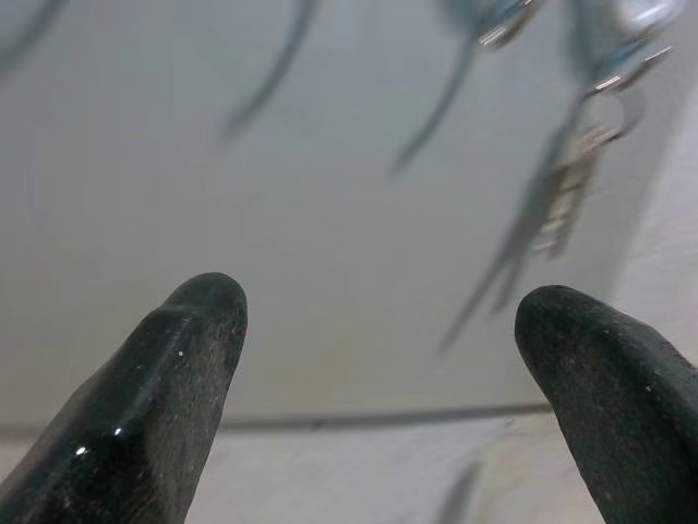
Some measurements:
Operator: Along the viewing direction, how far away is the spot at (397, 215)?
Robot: ~17.0 cm.
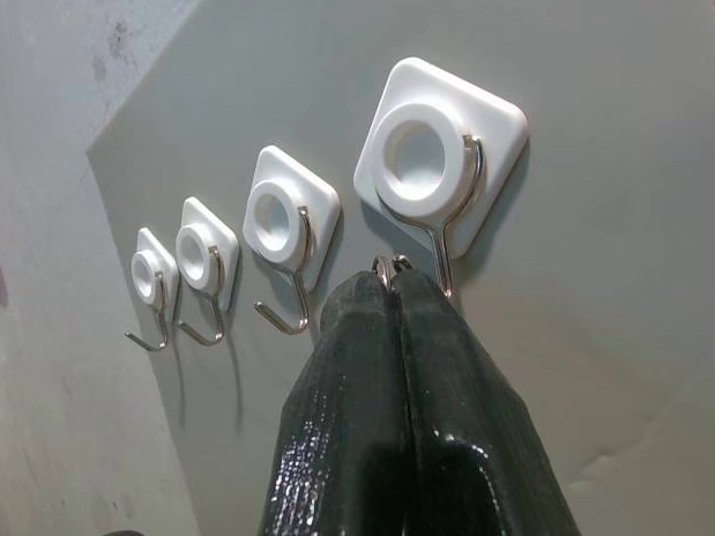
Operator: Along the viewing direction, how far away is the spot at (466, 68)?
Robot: ~11.0 cm.
